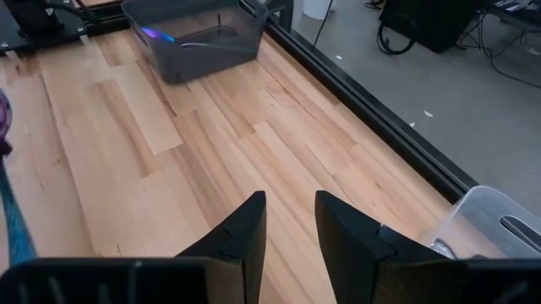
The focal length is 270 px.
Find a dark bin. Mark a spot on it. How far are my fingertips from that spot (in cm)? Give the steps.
Where the fingertips would meet: pixel (295, 200), depth ~ 10.9 cm
Dark bin: pixel (198, 34), depth ~ 52.4 cm
Forward = object depth - fingertip depth = 52.4 - 10.9 = 41.5 cm
Right of the fingertips ~ -14.6 cm
Down from the fingertips ~ -24.9 cm
Distance = sqrt(forward**2 + right**2 + down**2) = sqrt(41.5**2 + (-14.6)**2 + (-24.9)**2) = 50.6 cm
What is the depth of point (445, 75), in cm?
192.7
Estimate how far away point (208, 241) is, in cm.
6.5
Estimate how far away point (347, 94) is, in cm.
43.9
